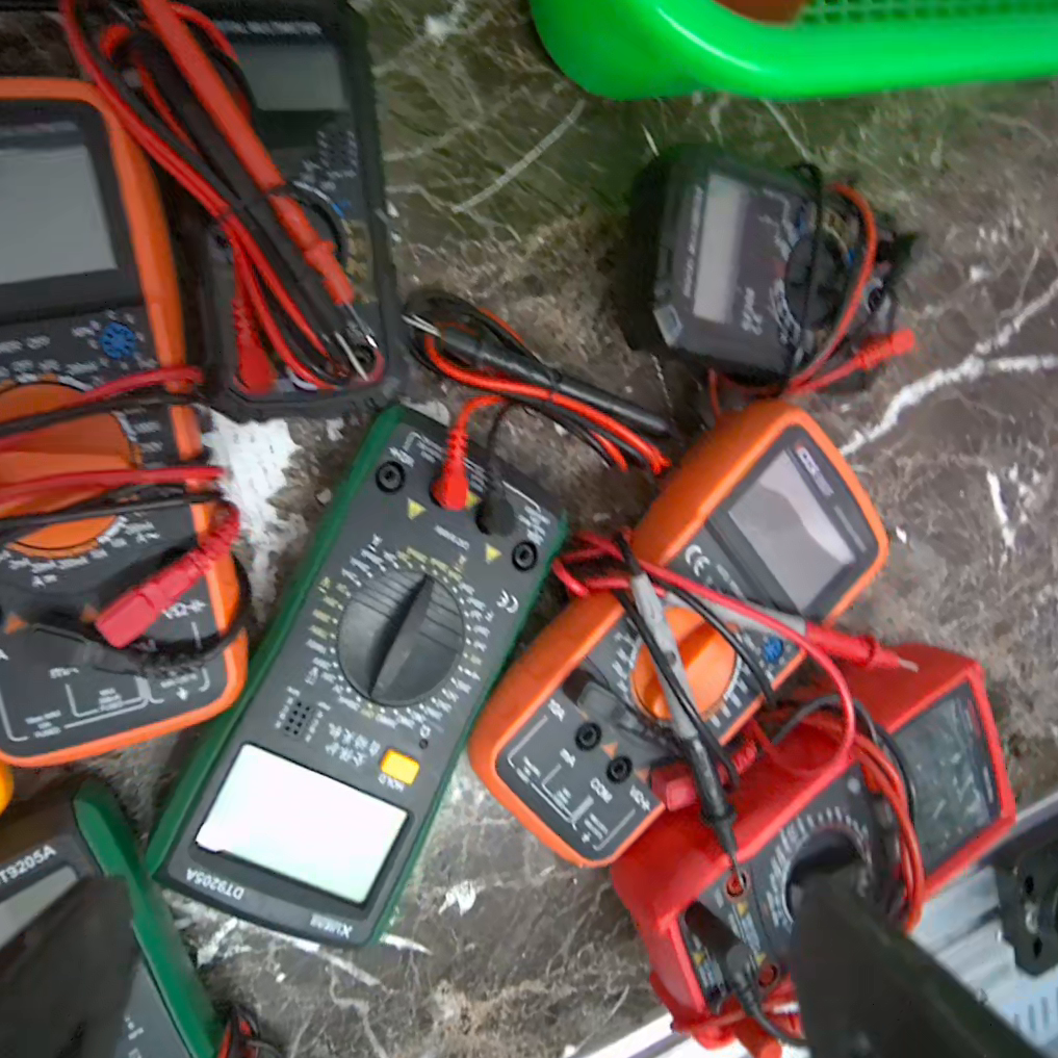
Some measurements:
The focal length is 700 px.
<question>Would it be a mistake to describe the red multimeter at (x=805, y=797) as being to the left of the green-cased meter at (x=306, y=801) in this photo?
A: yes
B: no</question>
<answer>A</answer>
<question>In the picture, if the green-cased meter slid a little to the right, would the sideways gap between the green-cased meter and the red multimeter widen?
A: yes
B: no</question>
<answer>B</answer>
